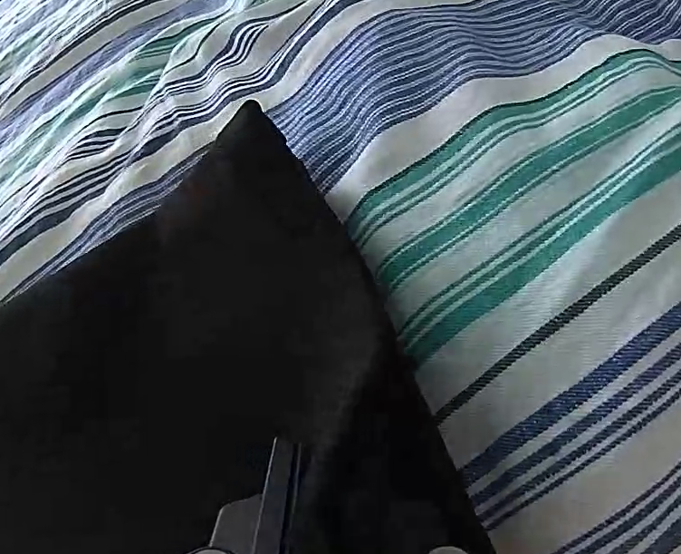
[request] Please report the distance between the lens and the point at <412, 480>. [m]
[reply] Maybe 0.111 m.
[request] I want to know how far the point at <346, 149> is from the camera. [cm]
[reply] Somewhere near 17.3 cm.
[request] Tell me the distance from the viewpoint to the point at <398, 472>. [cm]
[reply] It's roughly 11.2 cm from the lens.
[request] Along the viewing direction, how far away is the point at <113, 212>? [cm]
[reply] 21.2 cm from the camera.
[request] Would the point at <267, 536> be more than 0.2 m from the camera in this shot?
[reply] Nope.
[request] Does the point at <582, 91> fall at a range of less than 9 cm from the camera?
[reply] Nope.
